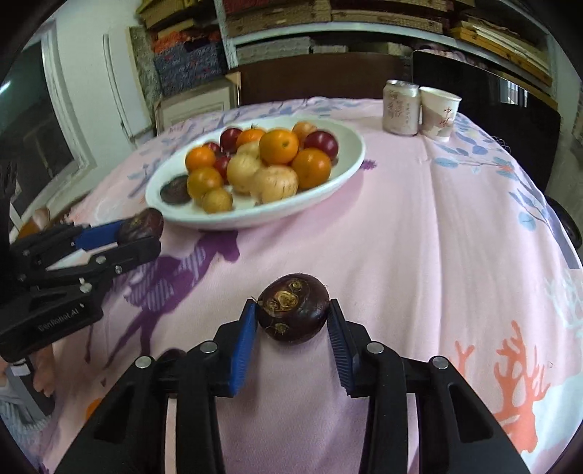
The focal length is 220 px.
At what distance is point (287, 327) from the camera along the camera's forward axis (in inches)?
4.26

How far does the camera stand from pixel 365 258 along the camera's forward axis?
0.520ft

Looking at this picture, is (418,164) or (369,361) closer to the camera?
(369,361)

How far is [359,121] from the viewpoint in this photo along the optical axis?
35.3 centimetres

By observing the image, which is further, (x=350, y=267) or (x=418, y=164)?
(x=418, y=164)

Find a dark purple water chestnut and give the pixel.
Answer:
[142, 224]

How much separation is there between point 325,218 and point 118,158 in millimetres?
1467

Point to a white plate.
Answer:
(350, 160)

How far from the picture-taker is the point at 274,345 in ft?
0.41

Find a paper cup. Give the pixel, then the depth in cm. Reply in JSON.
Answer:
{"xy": [439, 113], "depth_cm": 24.6}

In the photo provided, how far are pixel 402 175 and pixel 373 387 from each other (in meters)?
0.23

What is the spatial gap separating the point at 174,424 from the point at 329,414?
0.311ft

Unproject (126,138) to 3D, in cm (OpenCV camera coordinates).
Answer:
(-105.1, -70.4, 100.3)

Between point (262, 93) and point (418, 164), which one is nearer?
point (418, 164)

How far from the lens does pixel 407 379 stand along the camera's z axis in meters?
0.06

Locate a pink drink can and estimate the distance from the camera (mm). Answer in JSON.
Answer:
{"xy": [401, 108], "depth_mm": 270}

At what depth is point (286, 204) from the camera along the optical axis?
153 mm

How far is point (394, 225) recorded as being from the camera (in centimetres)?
17.4

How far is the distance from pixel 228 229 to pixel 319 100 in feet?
1.55

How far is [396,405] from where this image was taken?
0.151ft

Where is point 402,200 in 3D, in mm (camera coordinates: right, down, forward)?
(105, -46, 194)
